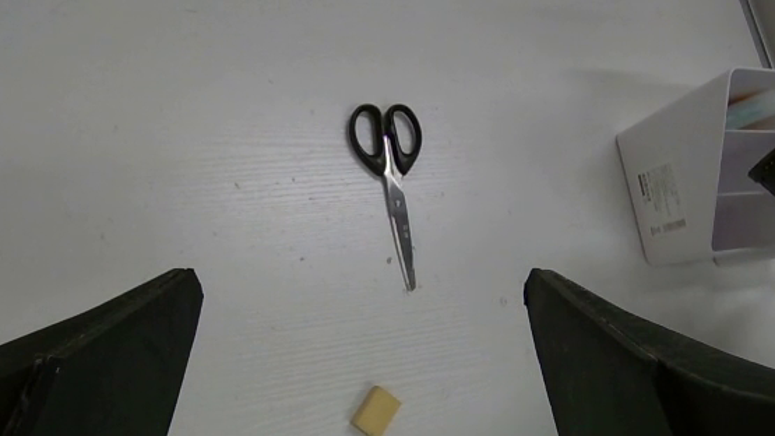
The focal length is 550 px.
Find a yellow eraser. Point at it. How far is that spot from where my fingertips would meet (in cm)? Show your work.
Where the fingertips would meet: at (362, 279), depth ≈ 14.9 cm
Yellow eraser: at (372, 418), depth ≈ 39.0 cm
Forward = object depth - fingertip depth = 39.0 - 14.9 = 24.1 cm
Right of the fingertips ≈ -0.2 cm
Down from the fingertips ≈ 12.5 cm
Total distance = √(forward² + right² + down²) = √(24.1² + (-0.2)² + 12.5²) = 27.1 cm
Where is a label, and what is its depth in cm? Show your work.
Pixel: (661, 192)
Edge pixels: (654, 167), (667, 232)
Size in the image = √((667 - 654)² + (232 - 167)²) = 66 px
Physical size ≈ 6.3 cm
Distance = focal length · physical size / size in the image = 550 · 6.3 / 66 = 52.5 cm
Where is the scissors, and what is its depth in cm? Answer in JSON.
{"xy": [387, 162], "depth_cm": 45.6}
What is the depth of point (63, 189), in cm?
36.5
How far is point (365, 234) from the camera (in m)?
0.436
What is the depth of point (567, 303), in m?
0.119
